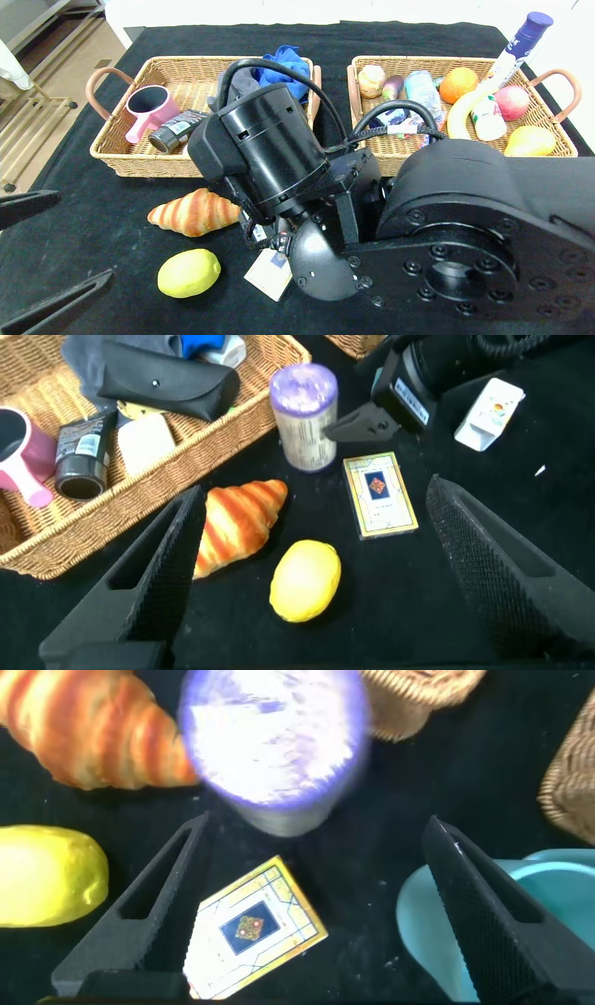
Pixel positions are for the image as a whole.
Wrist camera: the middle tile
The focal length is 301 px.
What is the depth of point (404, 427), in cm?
23.1
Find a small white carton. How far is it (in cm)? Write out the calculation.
Location: (490, 413)
Opposite edges: (469, 447), (509, 383)
Size in pixels = sqrt((509 - 469)^2 + (447 - 383)^2) = 75 px
True size: about 8.9 cm
Distance = focal length * true size / size in pixels = 301 * 8.9 / 75 = 35.7 cm
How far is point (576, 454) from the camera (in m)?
0.369
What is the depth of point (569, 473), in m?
0.359
